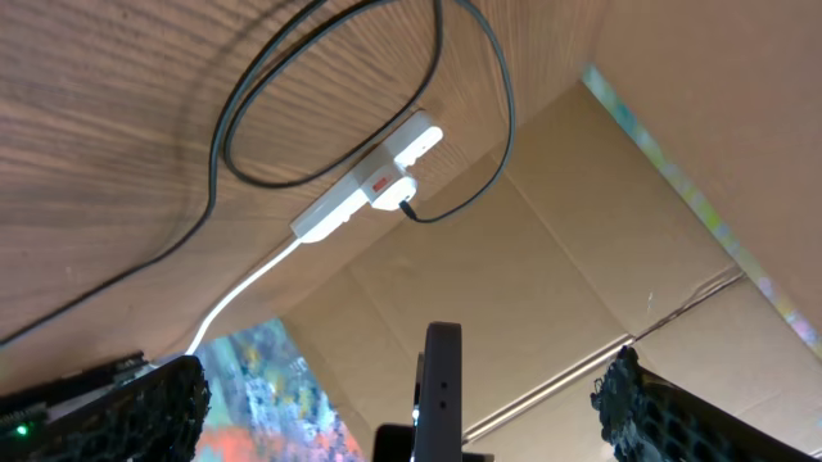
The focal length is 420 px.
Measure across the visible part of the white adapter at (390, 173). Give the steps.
Real size ≈ 20.3 cm
Opposite edges: (315, 242), (439, 130)
Size in the image = √((439 − 315)² + (242 − 130)²) = 167 px
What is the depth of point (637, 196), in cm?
73.7
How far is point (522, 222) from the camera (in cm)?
79.3
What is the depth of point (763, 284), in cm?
67.3
